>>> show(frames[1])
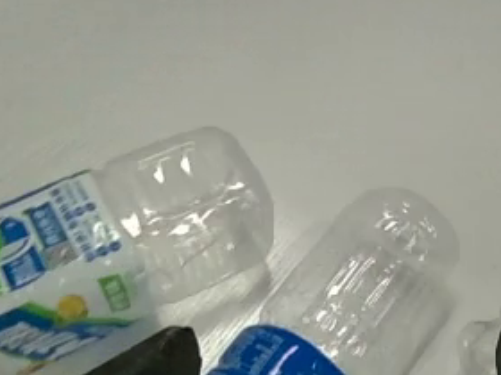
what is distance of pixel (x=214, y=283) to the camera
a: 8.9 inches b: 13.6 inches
b
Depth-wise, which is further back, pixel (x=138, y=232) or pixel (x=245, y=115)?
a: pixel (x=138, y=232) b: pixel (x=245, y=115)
b
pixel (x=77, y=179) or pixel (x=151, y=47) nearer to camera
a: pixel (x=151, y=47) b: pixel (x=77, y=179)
b
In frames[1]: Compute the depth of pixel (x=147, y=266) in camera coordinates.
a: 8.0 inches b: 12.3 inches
b
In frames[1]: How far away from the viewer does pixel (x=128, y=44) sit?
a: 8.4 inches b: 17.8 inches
b
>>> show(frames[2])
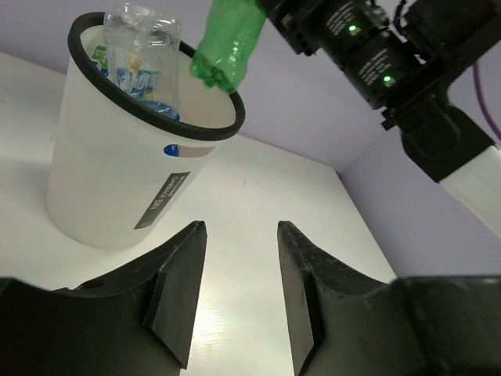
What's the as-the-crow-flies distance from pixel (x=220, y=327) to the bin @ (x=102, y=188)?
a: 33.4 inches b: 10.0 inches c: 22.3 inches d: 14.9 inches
b
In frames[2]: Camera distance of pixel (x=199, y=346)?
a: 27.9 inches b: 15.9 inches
b
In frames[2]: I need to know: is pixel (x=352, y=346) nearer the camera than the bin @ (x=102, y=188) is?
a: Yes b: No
a
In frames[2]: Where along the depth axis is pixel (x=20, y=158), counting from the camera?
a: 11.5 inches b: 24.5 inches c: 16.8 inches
c
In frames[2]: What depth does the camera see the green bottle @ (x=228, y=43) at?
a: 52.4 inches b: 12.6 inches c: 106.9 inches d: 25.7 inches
b
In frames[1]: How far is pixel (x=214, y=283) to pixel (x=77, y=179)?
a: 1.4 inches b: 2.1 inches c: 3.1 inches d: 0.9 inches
c
